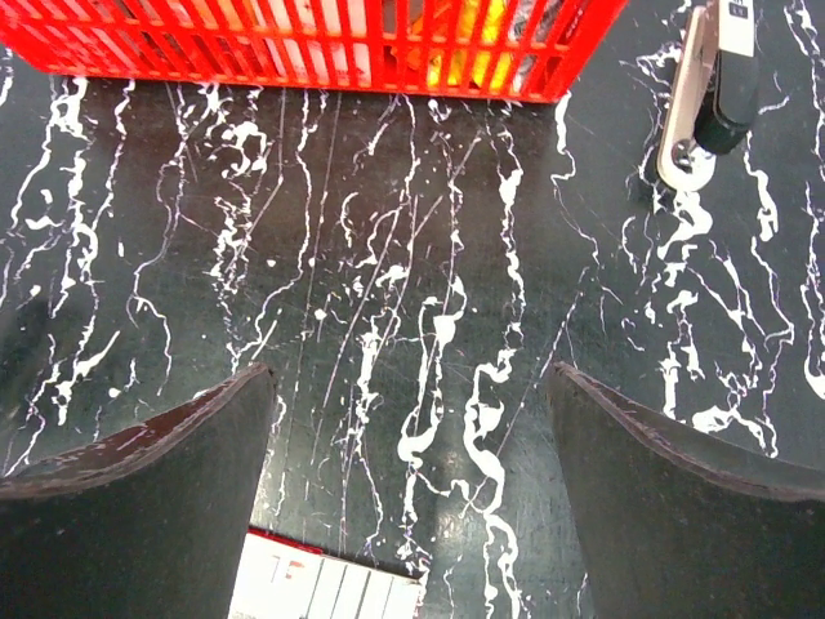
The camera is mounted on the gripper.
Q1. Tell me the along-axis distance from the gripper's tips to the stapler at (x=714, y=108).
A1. Approx. 20.5 centimetres.

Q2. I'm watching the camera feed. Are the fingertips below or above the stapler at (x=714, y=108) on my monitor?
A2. In the shot, the fingertips are below the stapler at (x=714, y=108).

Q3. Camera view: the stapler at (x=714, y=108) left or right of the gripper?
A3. Right, that's it.

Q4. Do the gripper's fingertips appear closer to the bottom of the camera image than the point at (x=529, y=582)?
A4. No.

